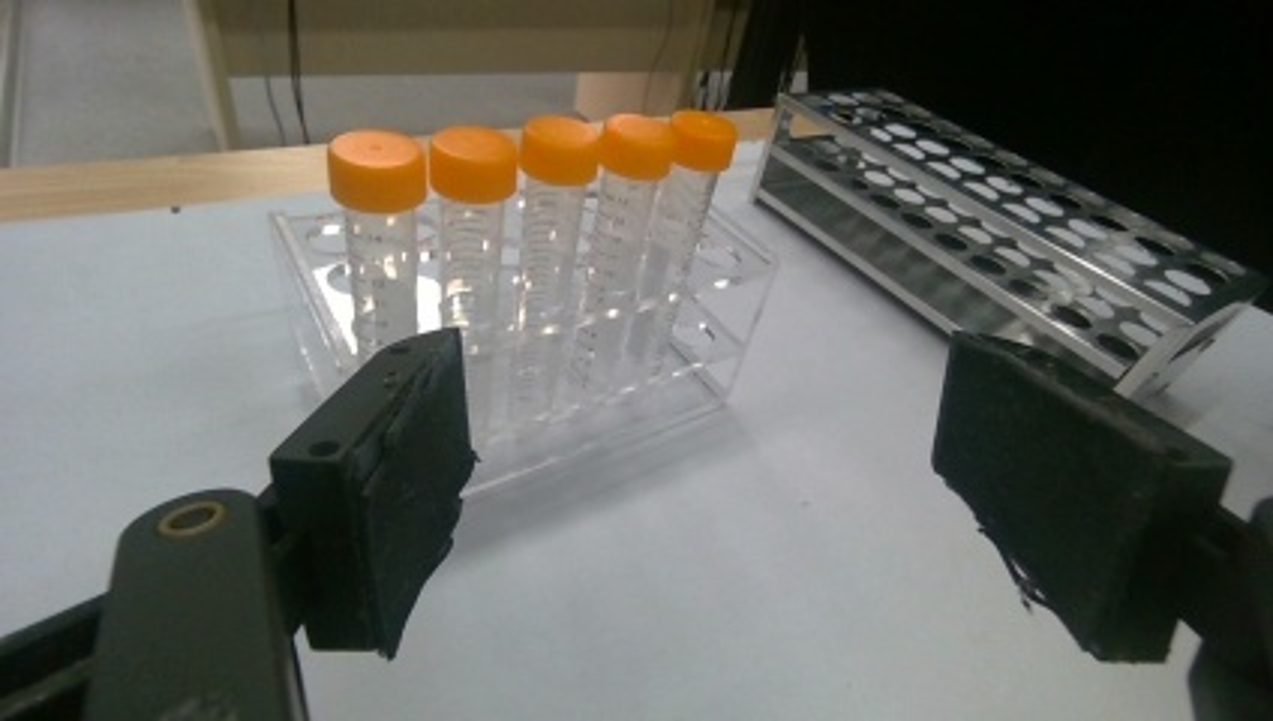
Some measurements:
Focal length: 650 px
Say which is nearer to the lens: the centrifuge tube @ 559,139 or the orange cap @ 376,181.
The orange cap.

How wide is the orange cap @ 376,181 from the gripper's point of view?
Roughly 2.0 cm.

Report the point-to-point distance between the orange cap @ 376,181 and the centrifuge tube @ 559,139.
Roughly 4.8 cm.

